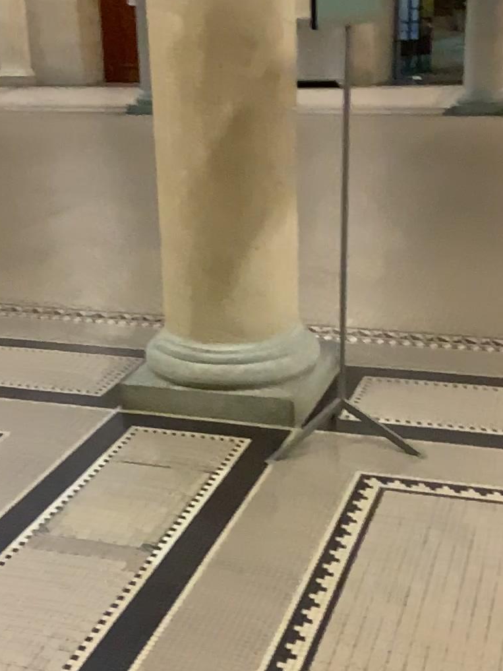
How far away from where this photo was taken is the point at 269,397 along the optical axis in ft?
13.1

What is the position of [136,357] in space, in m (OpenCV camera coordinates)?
(-0.50, 0.10, 4.56)

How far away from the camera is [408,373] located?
4.37m

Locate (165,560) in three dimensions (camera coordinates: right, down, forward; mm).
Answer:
(-248, 653, 3005)

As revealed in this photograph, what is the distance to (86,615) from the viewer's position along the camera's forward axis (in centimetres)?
275

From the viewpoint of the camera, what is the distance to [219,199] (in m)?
3.86

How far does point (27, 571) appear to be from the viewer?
9.77ft

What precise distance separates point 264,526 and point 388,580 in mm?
470

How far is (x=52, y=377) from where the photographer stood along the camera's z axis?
4.43 m

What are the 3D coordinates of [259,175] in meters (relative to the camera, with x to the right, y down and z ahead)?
(0.03, -0.58, 3.86)

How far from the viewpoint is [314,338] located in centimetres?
466

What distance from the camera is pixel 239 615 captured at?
2.73 meters

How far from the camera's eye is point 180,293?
157 inches
